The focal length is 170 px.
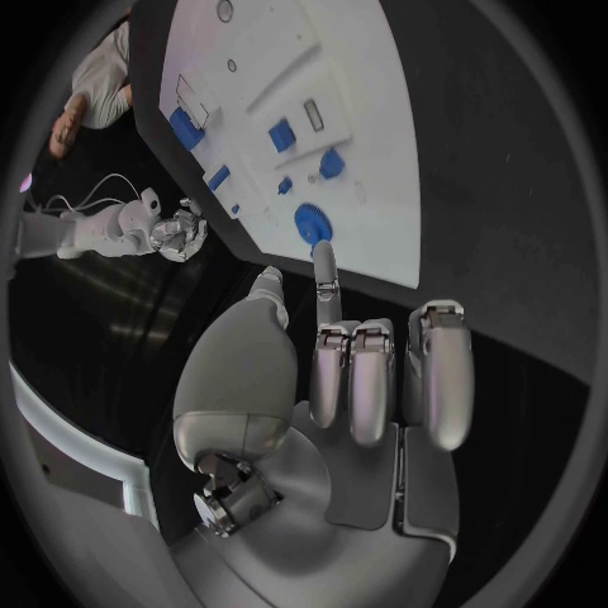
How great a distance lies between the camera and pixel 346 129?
0.118m

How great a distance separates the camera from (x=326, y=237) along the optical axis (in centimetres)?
23.4

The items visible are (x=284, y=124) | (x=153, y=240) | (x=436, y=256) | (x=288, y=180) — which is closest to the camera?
(x=284, y=124)

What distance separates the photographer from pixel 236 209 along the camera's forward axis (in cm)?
29.3

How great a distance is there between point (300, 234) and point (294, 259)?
10.7 cm

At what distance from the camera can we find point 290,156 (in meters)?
0.167

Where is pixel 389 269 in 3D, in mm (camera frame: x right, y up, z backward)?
(116, 40, -222)

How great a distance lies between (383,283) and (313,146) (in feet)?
0.614

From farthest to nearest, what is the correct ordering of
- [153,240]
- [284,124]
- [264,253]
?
[264,253]
[153,240]
[284,124]

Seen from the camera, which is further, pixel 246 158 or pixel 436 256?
pixel 246 158

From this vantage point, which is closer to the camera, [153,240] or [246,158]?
[246,158]

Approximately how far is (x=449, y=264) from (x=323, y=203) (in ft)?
0.543

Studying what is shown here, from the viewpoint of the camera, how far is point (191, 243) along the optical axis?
292mm

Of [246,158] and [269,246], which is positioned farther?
[269,246]

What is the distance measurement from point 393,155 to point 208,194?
40.3 cm

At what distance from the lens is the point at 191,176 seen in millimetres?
316

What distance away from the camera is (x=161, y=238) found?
0.848 feet

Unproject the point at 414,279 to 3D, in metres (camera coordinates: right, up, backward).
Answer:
(0.147, 0.028, -0.207)

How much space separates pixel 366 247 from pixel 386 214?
55 mm

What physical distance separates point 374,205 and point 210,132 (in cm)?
25.6

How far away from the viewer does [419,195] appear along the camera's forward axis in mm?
131

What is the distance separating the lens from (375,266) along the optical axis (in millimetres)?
235

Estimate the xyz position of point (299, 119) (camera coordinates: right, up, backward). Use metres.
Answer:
(-0.006, 0.141, -0.129)
